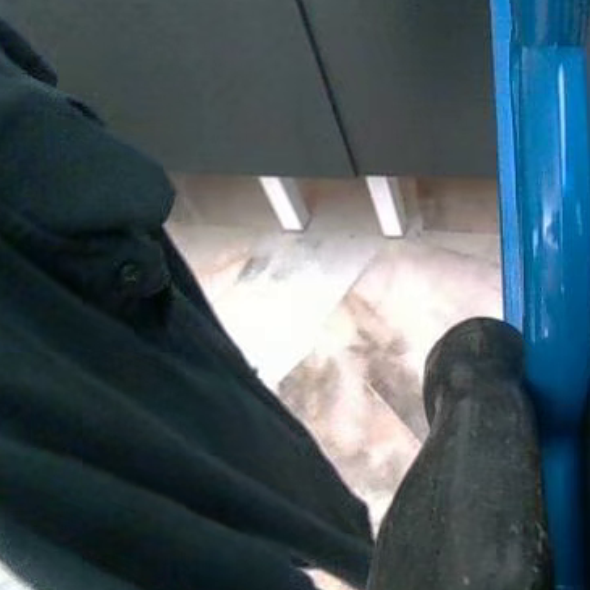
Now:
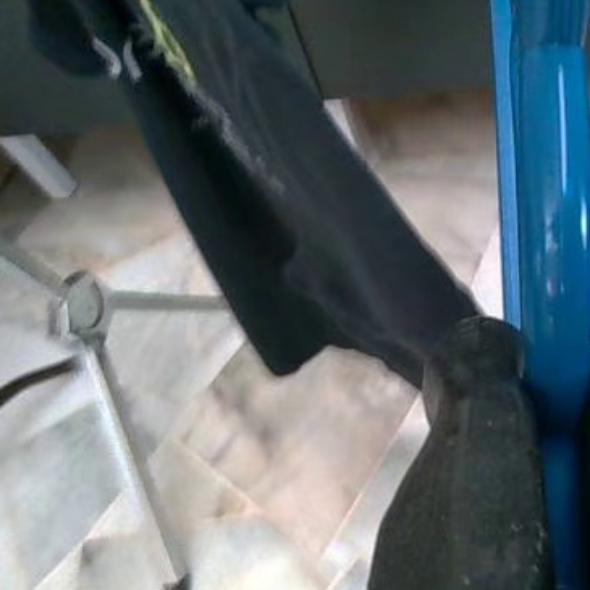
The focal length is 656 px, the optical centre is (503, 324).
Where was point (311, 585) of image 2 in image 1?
out of view
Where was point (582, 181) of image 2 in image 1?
on the gripper
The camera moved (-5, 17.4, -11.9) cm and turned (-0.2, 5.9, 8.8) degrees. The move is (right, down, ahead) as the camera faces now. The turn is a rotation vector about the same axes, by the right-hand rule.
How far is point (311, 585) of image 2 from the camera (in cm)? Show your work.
Same point in image 1: out of view, so can't triangulate
Depth by eye ≈ 80.4 cm
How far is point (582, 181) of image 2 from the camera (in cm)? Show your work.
Same point in image 1: it moves with the camera, so can't triangulate
Depth by eye ≈ 7.6 cm
